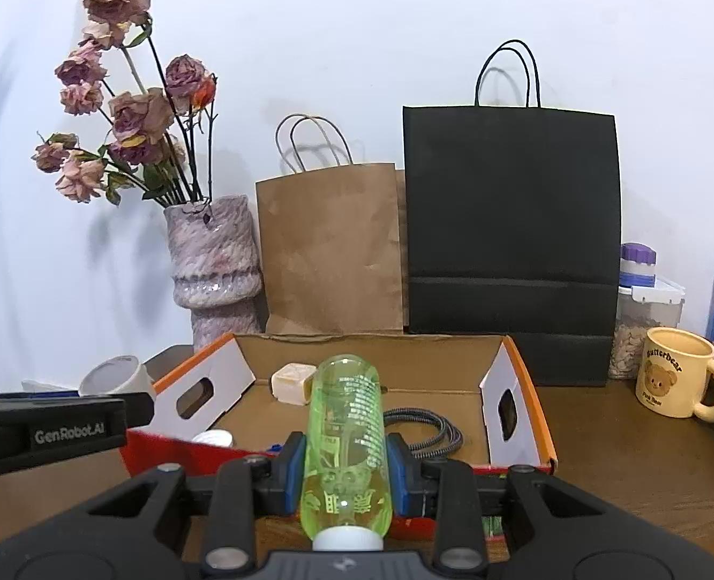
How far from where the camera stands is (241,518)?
63 mm

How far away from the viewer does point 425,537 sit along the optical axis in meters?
0.221

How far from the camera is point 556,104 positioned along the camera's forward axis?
0.462 meters

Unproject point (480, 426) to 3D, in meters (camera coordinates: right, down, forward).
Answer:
(0.122, 0.130, 0.360)

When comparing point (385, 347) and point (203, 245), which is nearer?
point (385, 347)

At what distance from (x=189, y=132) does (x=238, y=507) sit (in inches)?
18.81

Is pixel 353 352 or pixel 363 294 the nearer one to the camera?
pixel 353 352

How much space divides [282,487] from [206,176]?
24.15 inches

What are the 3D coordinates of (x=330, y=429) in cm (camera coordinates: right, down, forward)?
(-0.9, 4.5, 12.4)

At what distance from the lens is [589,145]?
0.370 metres

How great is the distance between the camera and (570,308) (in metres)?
0.412

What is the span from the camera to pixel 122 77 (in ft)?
1.964

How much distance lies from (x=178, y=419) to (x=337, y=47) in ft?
1.745

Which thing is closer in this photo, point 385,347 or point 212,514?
point 212,514

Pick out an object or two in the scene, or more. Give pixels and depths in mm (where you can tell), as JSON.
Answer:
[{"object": "small cream cube", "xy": [293, 383], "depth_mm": 419}, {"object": "yellow bear mug", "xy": [677, 382], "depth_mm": 316}, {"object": "wooden table", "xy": [640, 470], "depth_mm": 258}, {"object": "green transparent bottle", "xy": [346, 443]}]

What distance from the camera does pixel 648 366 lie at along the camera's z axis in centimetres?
35.4

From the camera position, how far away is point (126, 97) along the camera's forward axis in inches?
14.71

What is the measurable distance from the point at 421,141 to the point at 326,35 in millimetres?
261
